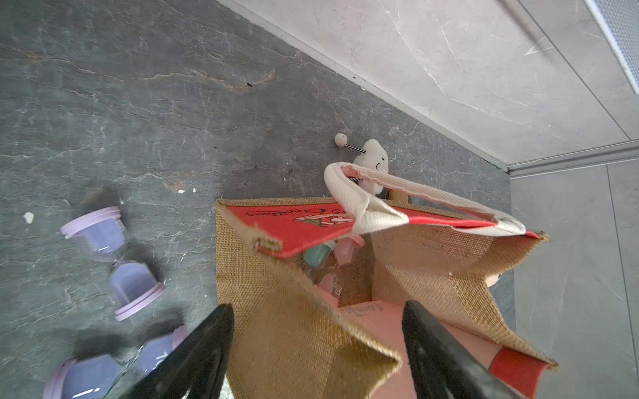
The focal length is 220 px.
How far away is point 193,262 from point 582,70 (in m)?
0.662

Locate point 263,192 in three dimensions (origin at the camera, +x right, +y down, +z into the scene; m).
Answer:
(-0.081, 0.002, 0.326)

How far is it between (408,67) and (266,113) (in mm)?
279

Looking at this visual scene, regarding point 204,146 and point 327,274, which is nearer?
point 204,146

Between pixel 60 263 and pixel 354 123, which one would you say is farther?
pixel 354 123

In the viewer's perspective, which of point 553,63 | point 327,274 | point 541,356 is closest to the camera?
point 541,356

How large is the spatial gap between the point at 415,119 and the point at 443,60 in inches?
5.07

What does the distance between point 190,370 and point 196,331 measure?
0.013 metres

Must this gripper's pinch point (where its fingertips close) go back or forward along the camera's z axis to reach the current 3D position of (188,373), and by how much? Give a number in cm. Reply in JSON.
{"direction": "back", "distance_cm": 3.1}

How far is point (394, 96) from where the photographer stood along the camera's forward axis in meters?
0.483

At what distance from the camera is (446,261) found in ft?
0.702

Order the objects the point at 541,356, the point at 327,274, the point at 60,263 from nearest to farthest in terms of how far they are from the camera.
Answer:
the point at 541,356 → the point at 60,263 → the point at 327,274

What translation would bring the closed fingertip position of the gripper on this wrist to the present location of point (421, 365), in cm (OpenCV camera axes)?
(3.7, 0.9, -1.5)

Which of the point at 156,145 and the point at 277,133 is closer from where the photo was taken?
the point at 156,145

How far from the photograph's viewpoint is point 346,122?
0.414 m

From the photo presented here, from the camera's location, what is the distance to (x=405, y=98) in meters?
0.489

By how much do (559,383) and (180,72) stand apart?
1.016m

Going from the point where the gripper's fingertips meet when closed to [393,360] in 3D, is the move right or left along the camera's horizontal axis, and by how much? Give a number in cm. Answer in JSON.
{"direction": "right", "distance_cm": 3.8}

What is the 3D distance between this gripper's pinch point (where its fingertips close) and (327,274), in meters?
0.257

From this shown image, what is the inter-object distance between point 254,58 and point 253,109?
0.259ft

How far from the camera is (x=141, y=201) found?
10.25 inches

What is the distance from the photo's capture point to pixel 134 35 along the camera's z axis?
0.277 meters

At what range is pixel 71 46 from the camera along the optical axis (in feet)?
0.814

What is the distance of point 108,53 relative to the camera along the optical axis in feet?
0.863

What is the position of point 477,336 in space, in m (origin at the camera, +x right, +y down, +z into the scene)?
(0.147, 0.127, 0.206)

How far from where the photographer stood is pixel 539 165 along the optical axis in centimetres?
64.4

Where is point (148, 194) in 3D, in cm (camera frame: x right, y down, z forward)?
(-20.1, 0.3, 26.4)
